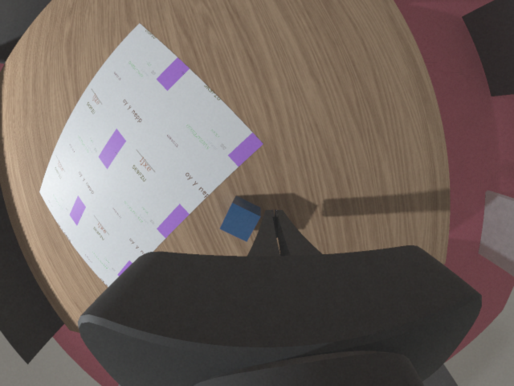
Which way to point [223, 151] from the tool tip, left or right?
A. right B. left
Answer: B. left
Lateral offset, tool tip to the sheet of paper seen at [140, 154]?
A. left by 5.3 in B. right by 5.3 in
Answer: A. left by 5.3 in
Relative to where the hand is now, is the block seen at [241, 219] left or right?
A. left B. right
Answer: A. left
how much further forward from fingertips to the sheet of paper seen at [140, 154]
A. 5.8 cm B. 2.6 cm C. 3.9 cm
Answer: B. 2.6 cm
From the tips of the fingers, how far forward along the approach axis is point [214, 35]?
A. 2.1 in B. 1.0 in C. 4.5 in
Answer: B. 1.0 in
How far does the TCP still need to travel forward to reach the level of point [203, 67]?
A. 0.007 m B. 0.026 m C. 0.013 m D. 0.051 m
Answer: B. 0.026 m
